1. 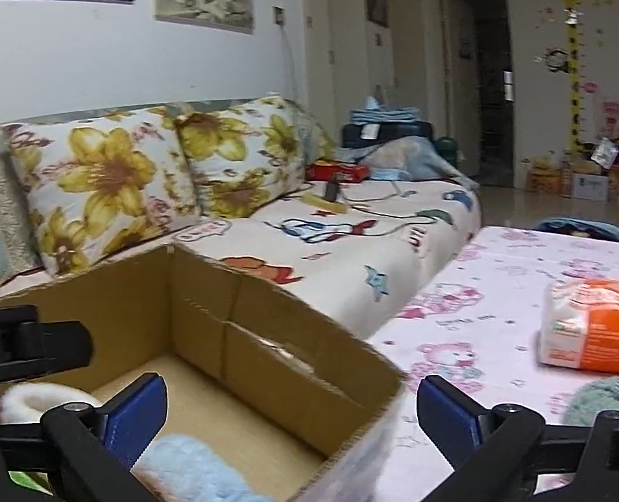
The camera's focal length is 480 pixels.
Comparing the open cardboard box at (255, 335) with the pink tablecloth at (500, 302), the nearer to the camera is the open cardboard box.
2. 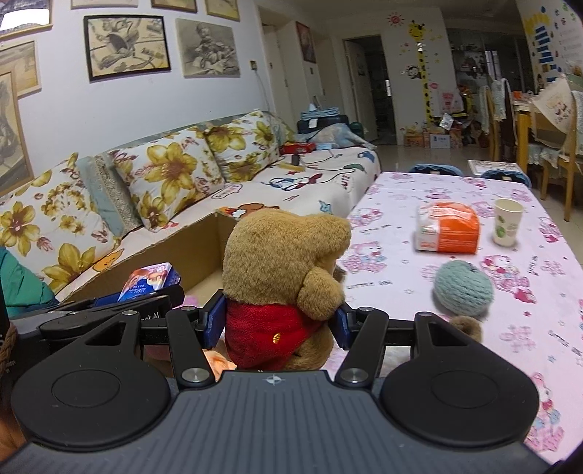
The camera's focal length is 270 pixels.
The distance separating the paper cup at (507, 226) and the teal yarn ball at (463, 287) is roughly 23.1 centimeters.
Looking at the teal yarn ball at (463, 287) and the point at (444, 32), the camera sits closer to the teal yarn ball at (463, 287).
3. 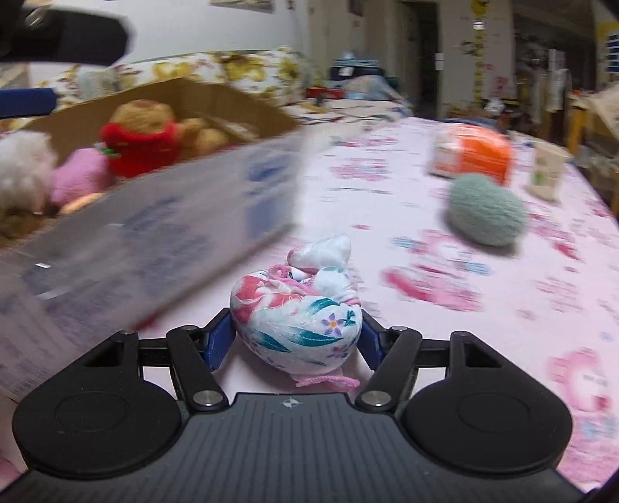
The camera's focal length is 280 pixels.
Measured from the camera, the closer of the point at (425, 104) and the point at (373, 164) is the point at (373, 164).
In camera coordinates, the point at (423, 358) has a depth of 7.7 centimeters.
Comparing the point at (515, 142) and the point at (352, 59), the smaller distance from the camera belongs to the point at (515, 142).
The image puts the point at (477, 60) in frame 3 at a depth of 258.4 centimeters.
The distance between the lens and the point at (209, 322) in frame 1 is 34.1 centimeters.
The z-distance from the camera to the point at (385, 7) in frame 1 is 314.9 centimeters.
